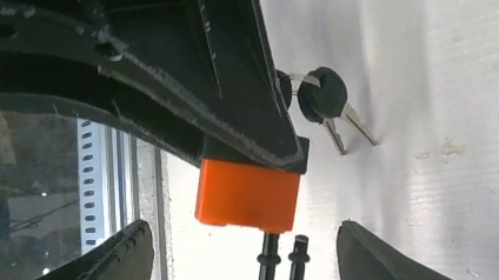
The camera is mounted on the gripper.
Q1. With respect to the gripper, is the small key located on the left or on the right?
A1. right

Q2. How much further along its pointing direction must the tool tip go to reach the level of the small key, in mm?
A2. 79 mm

